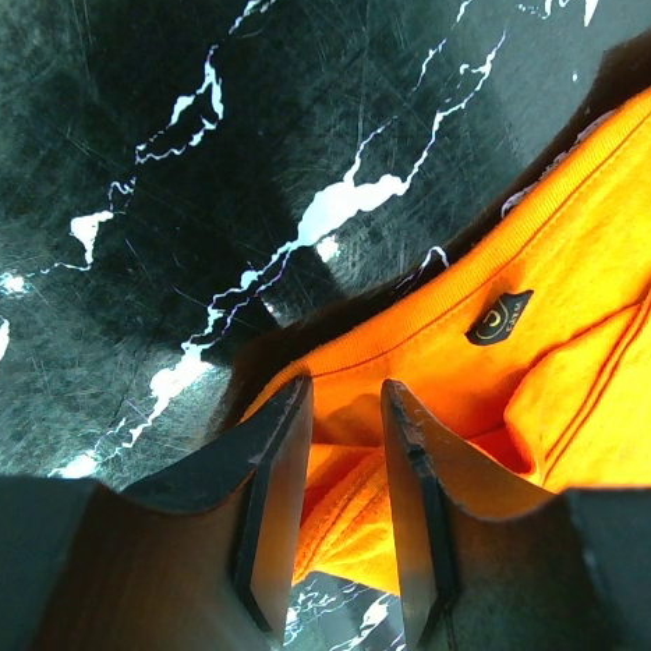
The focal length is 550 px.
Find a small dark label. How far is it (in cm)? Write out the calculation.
Position in the image: (494, 329)
Endpoints: (479, 345), (527, 291)
Apparent span = √((527 − 479)² + (345 − 291)²) = 72 px
True span ≈ 2.0 cm
Distance from the camera = focal length × true span / apparent span = 550 × 2.0 / 72 = 15.3 cm
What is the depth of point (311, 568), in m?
0.175
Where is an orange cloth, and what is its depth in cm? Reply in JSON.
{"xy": [643, 371], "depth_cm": 21.4}
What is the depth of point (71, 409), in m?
0.128
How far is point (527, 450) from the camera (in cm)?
20.0
